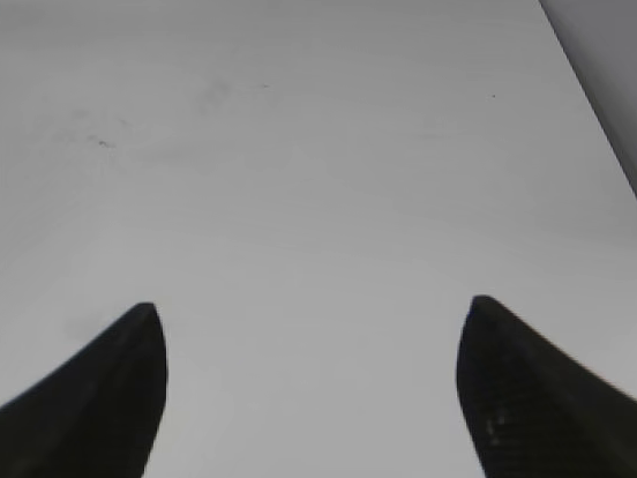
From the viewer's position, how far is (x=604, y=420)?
7.7 centimetres

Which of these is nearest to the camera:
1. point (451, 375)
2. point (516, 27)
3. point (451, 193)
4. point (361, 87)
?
point (451, 375)

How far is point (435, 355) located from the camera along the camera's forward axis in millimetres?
344

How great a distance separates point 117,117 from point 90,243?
12.3cm

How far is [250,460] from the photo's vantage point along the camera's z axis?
0.303 metres

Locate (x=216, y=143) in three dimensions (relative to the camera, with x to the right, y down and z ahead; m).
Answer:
(-0.079, -0.074, 0.439)

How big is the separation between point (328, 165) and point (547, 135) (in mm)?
186

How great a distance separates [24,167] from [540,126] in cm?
40.3

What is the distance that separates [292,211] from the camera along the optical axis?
1.322 feet

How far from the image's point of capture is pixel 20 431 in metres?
0.075

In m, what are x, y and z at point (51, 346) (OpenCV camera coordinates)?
(-0.155, 0.063, 0.334)

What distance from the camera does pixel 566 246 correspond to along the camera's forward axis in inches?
15.68

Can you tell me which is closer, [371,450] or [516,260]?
[371,450]

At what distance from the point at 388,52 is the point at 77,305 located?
0.344 metres

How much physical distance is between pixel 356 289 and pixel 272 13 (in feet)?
1.035

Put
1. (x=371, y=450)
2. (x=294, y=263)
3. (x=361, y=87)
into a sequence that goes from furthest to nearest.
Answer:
(x=361, y=87), (x=294, y=263), (x=371, y=450)

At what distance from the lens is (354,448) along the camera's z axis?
1.015 feet

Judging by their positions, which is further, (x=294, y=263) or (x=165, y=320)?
(x=294, y=263)

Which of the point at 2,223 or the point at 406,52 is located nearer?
the point at 2,223

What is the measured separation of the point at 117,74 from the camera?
481 mm

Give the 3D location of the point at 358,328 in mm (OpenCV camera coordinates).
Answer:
(25, 55, 352)

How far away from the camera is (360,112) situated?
18.49 inches

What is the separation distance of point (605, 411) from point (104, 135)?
1.395 feet
